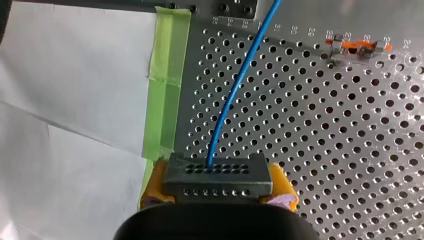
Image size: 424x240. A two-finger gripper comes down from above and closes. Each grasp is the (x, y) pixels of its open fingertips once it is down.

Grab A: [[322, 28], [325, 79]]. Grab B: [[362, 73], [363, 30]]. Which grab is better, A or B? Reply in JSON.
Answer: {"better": "B", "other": "misses"}

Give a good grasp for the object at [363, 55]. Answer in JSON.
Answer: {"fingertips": [[361, 30], [361, 73]]}

